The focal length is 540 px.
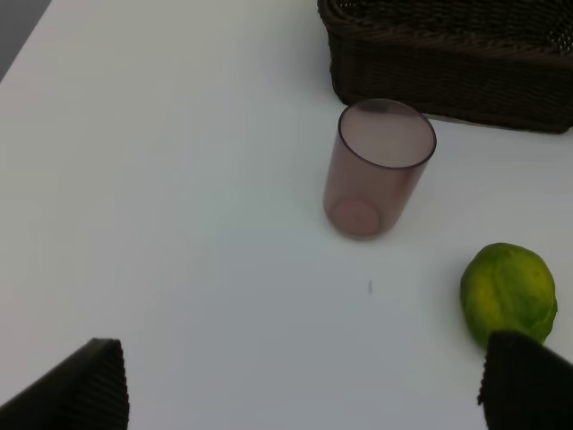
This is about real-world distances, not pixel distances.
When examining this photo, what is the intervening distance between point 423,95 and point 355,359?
25.8 cm

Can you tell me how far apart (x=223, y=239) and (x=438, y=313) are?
0.171 meters

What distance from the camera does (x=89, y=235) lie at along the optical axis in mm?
412

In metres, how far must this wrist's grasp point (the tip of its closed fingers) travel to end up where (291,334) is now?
0.262

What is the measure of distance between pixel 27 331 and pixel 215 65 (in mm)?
303

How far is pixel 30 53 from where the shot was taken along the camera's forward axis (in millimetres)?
520

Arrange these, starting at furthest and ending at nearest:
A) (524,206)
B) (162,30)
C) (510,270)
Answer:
(162,30) → (524,206) → (510,270)

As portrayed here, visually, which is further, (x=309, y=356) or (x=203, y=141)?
(x=203, y=141)

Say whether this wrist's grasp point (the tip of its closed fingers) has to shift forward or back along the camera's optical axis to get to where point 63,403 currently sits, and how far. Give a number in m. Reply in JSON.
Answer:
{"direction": "back", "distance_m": 0.033}

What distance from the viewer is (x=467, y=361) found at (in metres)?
0.383

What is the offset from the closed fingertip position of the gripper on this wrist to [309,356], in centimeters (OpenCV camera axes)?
(0.9, 6.4, 24.9)

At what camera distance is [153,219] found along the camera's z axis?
0.426 m

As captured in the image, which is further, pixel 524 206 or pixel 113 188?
pixel 524 206

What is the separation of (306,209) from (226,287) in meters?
0.097

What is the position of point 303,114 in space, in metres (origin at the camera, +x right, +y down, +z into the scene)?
(0.011, -0.099, 0.513)

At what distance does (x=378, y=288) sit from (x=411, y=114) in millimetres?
130

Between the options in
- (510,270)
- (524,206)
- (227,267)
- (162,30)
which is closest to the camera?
(510,270)

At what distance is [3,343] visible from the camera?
0.357 meters

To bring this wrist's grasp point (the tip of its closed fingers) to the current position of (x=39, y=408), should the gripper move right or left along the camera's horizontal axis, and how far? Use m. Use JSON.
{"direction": "left", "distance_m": 0.044}

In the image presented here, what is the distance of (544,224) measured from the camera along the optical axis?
466 millimetres

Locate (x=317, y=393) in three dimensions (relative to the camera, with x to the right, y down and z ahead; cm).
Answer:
(1.7, 11.5, 35.8)

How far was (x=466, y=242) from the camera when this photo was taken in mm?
446

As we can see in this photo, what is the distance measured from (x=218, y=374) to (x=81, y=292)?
113 millimetres

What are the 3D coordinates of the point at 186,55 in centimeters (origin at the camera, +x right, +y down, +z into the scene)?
(-10.4, -16.3, 54.3)

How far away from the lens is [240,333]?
37.7 cm

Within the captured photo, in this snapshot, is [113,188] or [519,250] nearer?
[519,250]

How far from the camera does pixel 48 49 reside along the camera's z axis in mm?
525
